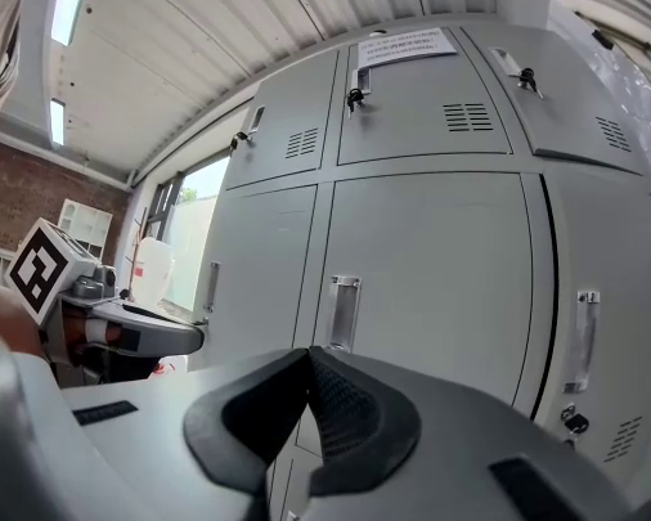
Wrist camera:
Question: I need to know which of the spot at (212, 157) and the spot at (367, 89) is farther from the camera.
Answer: spot at (212, 157)

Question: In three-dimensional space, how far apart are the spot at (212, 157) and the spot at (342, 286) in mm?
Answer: 2546

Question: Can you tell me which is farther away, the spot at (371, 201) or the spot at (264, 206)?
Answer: spot at (264, 206)

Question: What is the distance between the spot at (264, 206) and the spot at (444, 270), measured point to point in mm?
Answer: 310

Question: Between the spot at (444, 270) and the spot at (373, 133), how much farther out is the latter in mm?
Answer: 70

